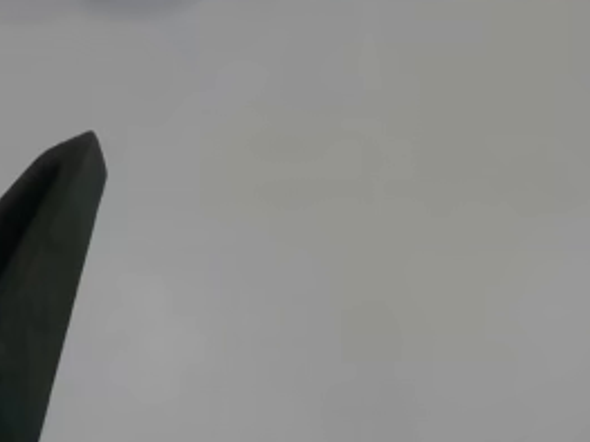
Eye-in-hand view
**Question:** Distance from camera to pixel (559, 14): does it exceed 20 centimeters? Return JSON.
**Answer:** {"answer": true}

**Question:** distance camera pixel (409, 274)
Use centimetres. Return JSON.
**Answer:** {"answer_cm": 28.7}

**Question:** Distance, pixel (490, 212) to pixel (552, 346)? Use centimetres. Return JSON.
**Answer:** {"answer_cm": 6.9}

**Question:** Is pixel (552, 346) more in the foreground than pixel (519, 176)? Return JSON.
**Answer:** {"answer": true}

